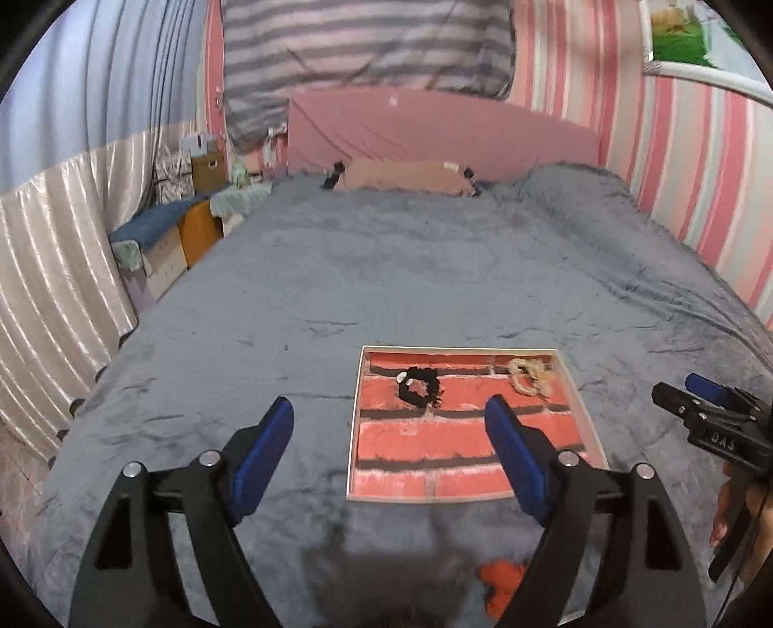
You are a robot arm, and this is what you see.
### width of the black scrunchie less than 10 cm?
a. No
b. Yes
b. Yes

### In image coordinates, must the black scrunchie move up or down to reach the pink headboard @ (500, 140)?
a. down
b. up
b. up

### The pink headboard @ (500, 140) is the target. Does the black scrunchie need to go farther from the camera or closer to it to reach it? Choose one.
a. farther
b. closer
a. farther

